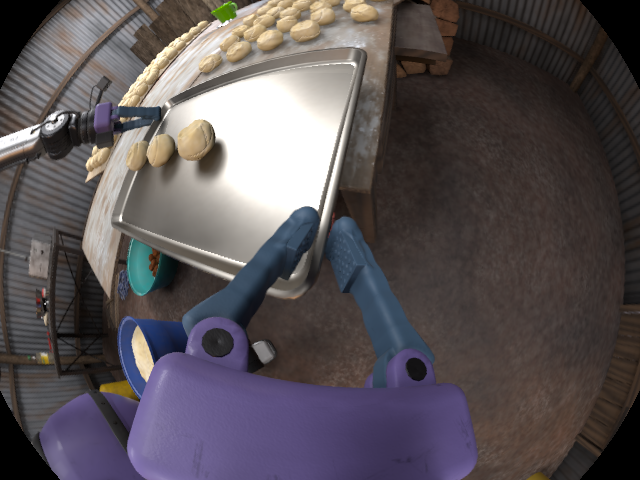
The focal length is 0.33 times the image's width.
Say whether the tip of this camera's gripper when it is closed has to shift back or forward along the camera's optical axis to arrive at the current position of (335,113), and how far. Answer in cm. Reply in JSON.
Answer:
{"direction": "forward", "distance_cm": 3.5}

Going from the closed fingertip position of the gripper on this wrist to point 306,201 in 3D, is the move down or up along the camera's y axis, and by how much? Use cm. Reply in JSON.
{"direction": "up", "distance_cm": 2.3}

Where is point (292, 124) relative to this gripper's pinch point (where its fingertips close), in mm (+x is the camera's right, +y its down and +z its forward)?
(-28, -104, 45)

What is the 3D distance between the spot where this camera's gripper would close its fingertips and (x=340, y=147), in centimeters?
6.2

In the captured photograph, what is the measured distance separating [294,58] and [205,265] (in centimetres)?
25.7

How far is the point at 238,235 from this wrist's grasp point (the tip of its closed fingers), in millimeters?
77

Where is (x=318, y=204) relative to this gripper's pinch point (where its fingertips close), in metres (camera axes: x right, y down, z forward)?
(-0.003, -0.020, 0.019)

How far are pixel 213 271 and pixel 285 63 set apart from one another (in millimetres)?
259

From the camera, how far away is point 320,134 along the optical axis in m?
0.169

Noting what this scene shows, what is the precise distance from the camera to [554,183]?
643mm

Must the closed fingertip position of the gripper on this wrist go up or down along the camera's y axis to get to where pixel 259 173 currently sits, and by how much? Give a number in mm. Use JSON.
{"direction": "up", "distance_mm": 53}

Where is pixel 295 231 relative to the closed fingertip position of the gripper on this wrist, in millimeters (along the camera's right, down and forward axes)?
(-14, 2, -29)

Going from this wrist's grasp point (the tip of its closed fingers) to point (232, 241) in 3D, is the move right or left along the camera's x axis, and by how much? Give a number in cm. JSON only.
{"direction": "left", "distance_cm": 7.5}

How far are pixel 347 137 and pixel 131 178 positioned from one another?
0.380 m

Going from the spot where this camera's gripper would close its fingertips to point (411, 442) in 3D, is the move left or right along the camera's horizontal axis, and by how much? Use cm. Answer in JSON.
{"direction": "right", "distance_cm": 1.9}

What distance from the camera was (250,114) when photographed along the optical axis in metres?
0.203

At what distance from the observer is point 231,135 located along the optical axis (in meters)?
0.203

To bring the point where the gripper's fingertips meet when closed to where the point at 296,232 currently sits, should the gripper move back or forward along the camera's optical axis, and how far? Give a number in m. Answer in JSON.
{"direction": "back", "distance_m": 0.029}

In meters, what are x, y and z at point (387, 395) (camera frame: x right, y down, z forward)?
(0.016, 0.037, 0.040)

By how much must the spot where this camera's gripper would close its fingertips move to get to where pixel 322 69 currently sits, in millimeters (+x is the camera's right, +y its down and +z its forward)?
(1, -193, 57)
